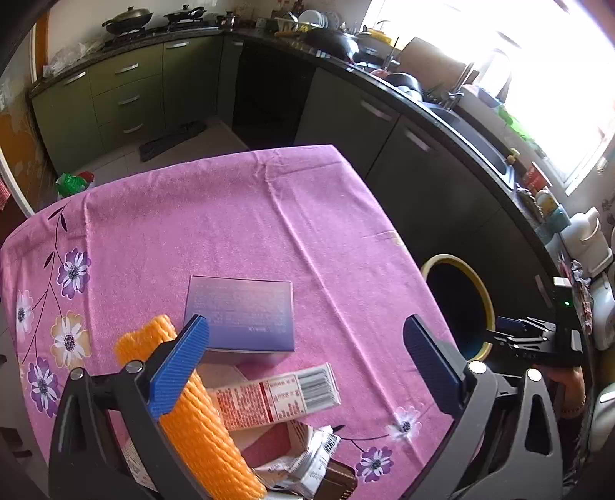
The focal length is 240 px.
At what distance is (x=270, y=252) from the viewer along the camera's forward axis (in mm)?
275

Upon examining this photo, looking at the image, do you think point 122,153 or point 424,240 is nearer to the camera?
point 424,240

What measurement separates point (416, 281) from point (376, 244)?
81mm

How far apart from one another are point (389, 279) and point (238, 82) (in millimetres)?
1416

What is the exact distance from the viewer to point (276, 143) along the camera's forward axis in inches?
45.11

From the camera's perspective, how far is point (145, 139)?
1.210 meters

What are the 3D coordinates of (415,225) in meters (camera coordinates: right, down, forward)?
(0.386, -0.090, 0.759)

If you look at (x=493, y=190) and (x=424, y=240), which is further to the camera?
(x=424, y=240)

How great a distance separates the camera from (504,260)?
0.527 m

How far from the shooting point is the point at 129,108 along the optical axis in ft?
3.113

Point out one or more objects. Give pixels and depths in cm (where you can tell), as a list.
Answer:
- crumpled wrapper [304, 458]
- purple box [240, 314]: 15.3 cm
- table [269, 215]: 30.2 cm
- red-and-white carton [277, 396]: 15.0 cm
- orange foam net [200, 415]

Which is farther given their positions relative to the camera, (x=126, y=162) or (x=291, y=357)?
(x=126, y=162)

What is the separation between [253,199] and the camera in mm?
309

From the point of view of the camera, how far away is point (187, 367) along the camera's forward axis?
82mm

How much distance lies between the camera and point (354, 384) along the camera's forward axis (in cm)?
21.7

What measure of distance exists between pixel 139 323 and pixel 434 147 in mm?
770

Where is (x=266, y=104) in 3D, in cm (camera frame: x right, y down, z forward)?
(-19.6, -76.0, 103.6)

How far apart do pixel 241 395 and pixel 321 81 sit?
969 mm
